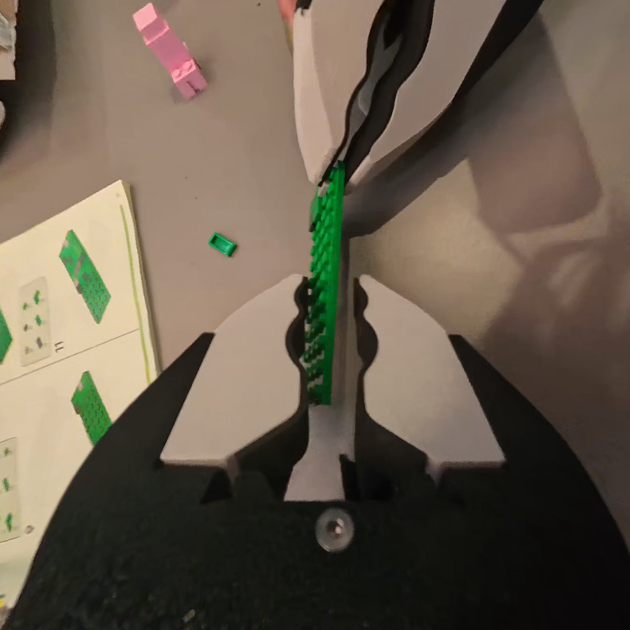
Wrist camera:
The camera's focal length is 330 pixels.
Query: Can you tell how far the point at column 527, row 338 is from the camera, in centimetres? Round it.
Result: 13 cm
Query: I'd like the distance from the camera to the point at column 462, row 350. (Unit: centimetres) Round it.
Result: 9 cm
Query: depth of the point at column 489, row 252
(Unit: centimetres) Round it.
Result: 14 cm
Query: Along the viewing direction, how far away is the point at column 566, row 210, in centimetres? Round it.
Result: 13 cm
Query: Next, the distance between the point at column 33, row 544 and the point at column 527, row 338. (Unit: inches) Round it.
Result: 11 in
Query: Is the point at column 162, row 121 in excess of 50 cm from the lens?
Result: no
